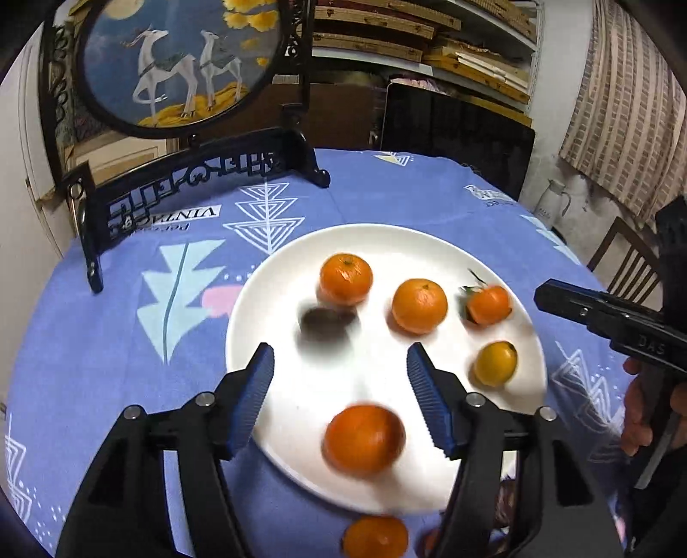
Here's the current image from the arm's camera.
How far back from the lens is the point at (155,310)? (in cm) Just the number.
20.7

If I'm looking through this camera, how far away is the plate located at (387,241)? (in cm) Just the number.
27.2

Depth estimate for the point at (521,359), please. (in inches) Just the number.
7.3

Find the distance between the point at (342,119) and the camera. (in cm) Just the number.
99.9

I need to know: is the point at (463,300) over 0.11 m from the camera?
yes

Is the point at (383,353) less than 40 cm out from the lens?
yes

